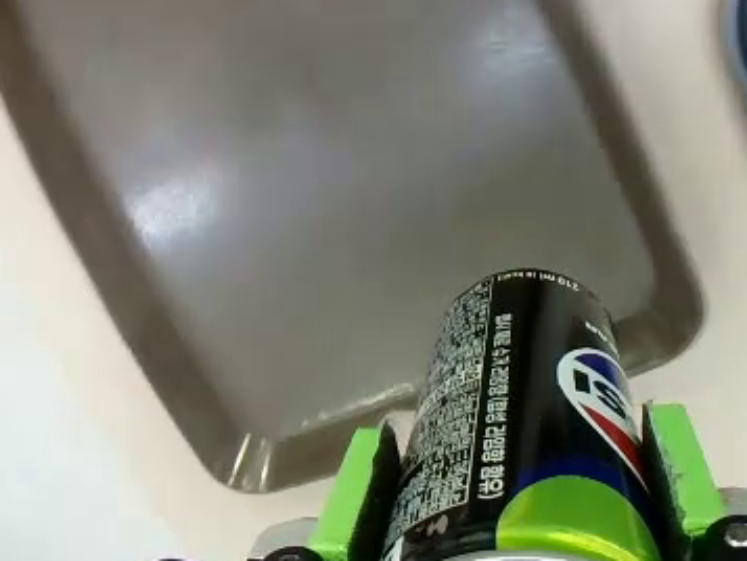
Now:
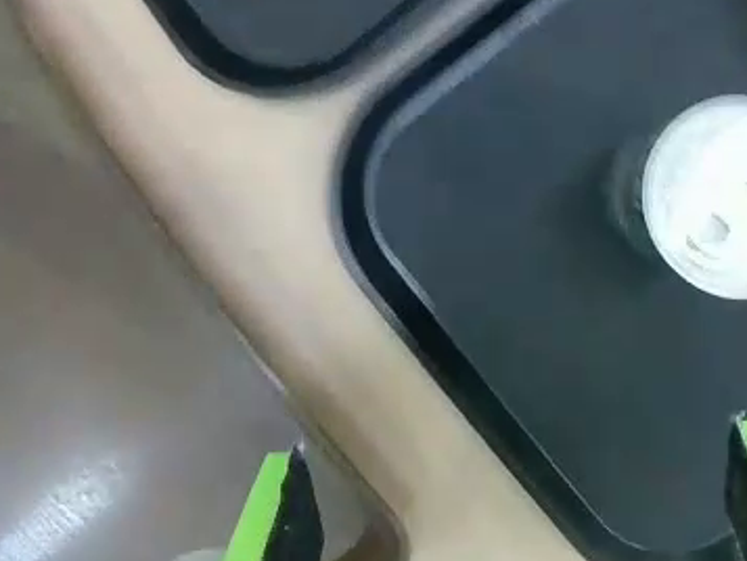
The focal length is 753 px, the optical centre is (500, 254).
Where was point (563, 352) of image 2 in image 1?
out of view
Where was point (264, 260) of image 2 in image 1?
[636, 24]
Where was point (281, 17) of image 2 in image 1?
out of view
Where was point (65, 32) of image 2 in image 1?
out of view
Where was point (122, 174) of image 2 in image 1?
out of view
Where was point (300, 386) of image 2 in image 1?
[635, 151]
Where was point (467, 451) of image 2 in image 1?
out of view
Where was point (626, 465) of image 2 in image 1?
out of view
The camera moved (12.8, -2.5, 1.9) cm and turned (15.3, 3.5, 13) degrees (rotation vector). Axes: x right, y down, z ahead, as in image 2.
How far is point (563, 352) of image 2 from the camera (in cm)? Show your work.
In image 1: out of view, so can't triangulate
Depth by eye ≈ 32.0 cm
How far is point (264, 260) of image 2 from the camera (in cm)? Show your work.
In image 1: (636, 24)
Lens distortion: too large to triangulate
Depth by eye ≈ 31.7 cm
